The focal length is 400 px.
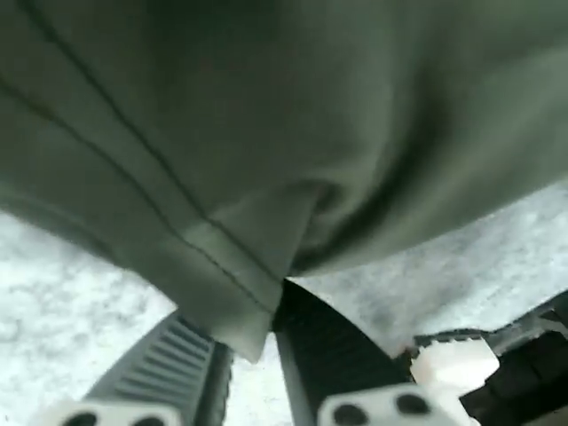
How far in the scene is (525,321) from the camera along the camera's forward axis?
0.859 feet

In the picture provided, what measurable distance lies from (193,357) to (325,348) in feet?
0.100

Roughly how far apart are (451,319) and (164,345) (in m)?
0.190

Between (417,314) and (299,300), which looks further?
(417,314)

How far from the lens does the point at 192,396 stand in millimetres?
81

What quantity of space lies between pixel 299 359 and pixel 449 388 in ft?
0.607

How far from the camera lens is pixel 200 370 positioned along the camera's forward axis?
3.46 inches

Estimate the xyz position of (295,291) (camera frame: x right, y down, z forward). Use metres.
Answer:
(0.005, 0.023, 0.118)

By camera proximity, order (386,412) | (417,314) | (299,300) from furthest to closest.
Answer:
(417,314) > (299,300) > (386,412)

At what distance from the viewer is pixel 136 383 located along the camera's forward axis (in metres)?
0.082

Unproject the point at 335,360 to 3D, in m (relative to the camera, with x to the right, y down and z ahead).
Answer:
(0.013, 0.033, 0.090)

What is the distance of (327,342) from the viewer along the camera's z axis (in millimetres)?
97

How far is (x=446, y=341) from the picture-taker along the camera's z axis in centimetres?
24.2

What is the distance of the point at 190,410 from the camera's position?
0.252 feet

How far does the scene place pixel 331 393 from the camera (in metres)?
0.081

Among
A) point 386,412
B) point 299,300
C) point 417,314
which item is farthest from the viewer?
point 417,314

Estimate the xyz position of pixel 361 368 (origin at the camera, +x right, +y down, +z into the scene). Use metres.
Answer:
(0.018, 0.034, 0.088)

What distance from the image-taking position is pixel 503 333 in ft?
0.858

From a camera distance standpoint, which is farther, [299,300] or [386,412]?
[299,300]

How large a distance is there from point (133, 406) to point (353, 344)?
4.9 cm

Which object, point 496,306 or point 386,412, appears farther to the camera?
point 496,306
